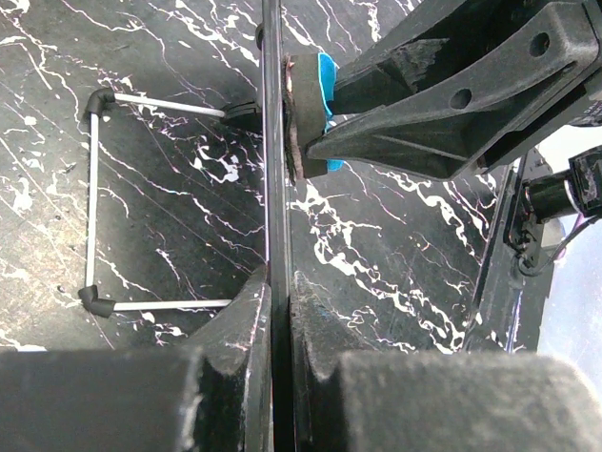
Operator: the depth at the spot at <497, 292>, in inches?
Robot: 20.3 inches
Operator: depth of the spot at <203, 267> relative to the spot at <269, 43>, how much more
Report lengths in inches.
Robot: 6.8 inches
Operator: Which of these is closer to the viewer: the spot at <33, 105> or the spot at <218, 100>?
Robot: the spot at <33, 105>
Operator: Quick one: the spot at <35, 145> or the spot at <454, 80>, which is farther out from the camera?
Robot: the spot at <35, 145>
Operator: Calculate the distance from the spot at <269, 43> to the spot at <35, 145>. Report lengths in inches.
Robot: 8.2 inches
